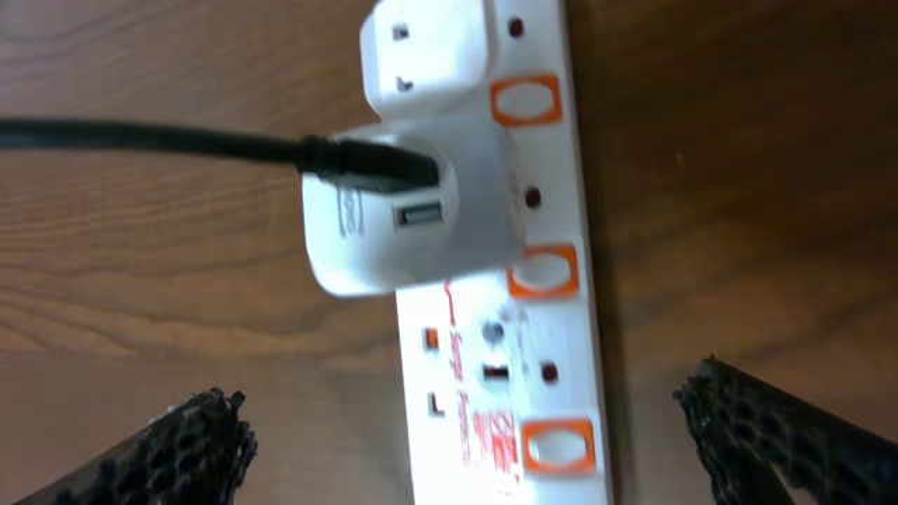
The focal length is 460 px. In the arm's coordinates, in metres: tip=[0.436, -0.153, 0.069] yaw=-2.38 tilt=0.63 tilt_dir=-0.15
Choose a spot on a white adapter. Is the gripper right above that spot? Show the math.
White adapter: at (390, 243)
Where the gripper would land: (515, 368)
Gap right in the image ≈ -0.025 m
Gap up in the image ≈ 0.038 m
Image right, in the arm's axes = (cos(yaw), sin(yaw)) = (cos(-2.38), sin(-2.38)) = (-0.724, -0.690)
Image up, in the arm's axes = (-sin(yaw), cos(yaw)) = (0.690, -0.724)
Move = gap right × image right + gap up × image up = -0.025 × (-0.724, -0.690) + 0.038 × (0.690, -0.724) = (0.044, -0.010) m
Goal = tip + move = (0.436, -0.153) + (0.044, -0.010) = (0.480, -0.163) m
Length of the move = √(0.044² + (-0.010)²) = 0.045 m
Lined up (within 0.02 m)? 0.045 ≥ 0.02, so no
